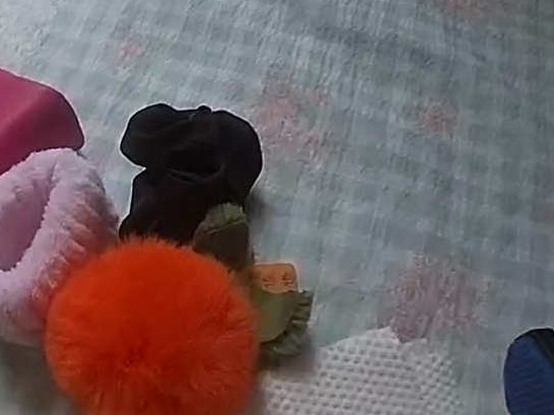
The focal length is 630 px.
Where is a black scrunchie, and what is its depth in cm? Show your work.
Position in the image: (199, 158)
Edge pixels: (139, 173), (259, 173)
Size in the image = 259 - 139 = 120 px
Actual size ≈ 5.0 cm
Distance from the camera = focal length · actual size / size in the image = 630 · 5.0 / 120 = 26.2 cm
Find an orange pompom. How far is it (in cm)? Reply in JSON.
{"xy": [148, 333], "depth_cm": 18.9}
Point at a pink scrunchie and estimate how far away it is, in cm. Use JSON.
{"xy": [42, 218], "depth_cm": 23.4}
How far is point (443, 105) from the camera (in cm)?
31.4
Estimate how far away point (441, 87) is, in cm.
32.0
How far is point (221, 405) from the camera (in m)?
0.192
